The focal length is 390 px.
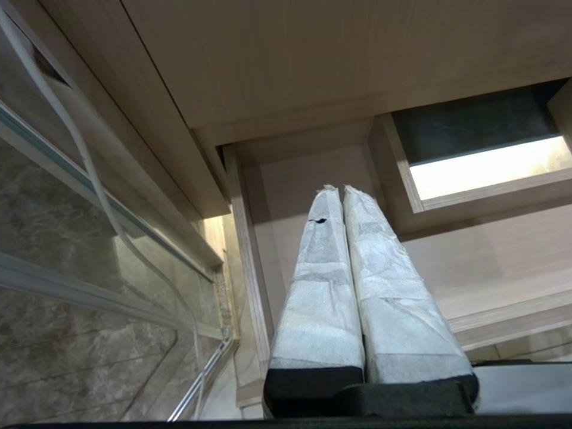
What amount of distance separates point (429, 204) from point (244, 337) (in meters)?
0.527

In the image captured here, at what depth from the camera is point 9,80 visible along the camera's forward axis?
0.294m

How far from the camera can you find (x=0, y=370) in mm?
846

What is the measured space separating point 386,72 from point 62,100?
13.74 inches

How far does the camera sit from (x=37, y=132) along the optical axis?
32.1cm

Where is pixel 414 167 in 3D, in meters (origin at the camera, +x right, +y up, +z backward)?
(0.258, 0.094, -0.751)

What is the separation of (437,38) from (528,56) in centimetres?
16.2

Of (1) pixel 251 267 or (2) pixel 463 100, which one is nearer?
(1) pixel 251 267

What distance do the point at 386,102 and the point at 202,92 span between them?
25.3 centimetres

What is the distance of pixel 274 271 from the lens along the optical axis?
0.649 m

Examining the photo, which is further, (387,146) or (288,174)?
(288,174)

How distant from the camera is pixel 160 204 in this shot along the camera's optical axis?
0.555 metres

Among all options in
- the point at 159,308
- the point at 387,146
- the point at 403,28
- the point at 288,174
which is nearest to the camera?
the point at 403,28

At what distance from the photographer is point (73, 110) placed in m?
0.349

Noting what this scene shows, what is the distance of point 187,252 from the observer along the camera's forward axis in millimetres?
703

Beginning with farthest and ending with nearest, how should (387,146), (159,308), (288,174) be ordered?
(288,174), (387,146), (159,308)

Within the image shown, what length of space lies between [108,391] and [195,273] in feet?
1.081

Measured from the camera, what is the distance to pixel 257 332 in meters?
0.504

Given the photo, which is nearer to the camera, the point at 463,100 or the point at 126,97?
the point at 126,97

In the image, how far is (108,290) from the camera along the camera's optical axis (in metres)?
0.386

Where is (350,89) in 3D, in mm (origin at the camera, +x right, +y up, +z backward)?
(82, 158, -483)

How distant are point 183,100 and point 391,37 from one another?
0.240m

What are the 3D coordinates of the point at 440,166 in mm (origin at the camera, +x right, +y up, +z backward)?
(309, 95, -748)
